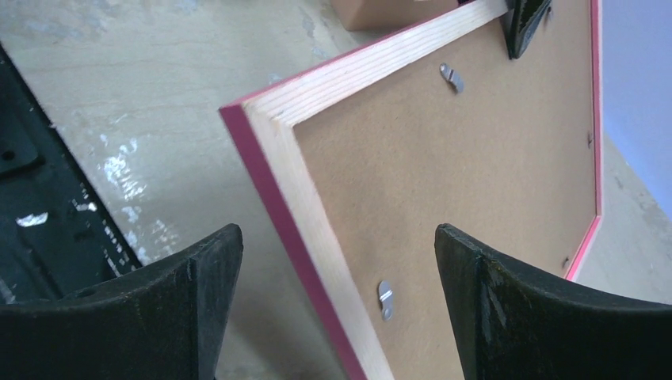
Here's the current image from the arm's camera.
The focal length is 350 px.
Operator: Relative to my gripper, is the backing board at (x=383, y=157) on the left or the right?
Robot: Right
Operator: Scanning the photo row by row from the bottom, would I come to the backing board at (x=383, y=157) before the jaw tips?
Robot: No
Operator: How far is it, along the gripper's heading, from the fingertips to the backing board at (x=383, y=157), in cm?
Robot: 3.7 centimetres
